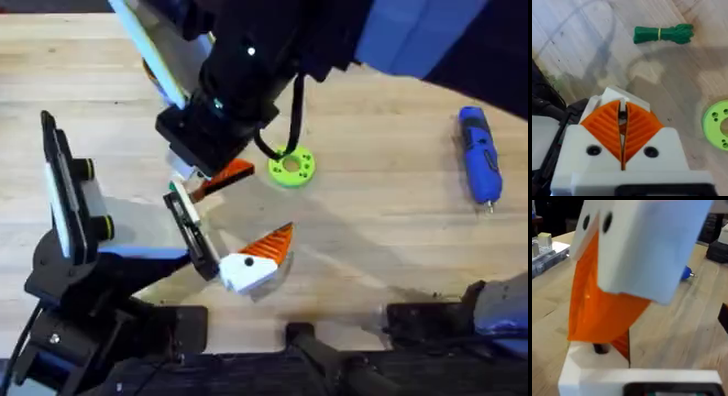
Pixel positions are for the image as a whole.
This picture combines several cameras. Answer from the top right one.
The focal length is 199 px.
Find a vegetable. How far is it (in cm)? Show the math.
Position in the image: (663, 33)
Opposite edges: (633, 33), (693, 33)
Size in pixels = 693 - 633 = 60 px
Real size ≈ 9.6 cm
Distance from the camera = focal length × real size / size in pixels = 199 × 9.6 / 60 = 31.8 cm
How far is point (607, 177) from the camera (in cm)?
9.5
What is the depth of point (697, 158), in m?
0.377
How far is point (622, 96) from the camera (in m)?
0.213
